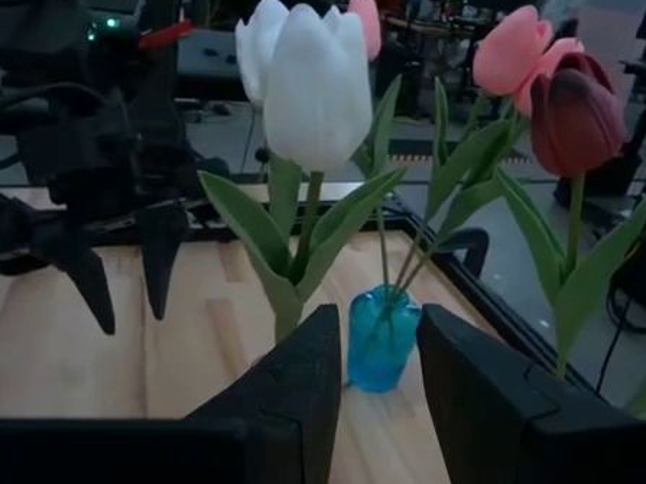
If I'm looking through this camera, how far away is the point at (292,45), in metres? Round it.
0.13 m
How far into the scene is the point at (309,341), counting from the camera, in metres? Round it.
0.08 m
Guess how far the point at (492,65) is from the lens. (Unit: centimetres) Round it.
26 cm
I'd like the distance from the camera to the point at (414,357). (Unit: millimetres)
485 mm
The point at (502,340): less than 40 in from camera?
yes
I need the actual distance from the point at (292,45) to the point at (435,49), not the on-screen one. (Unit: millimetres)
4843 mm
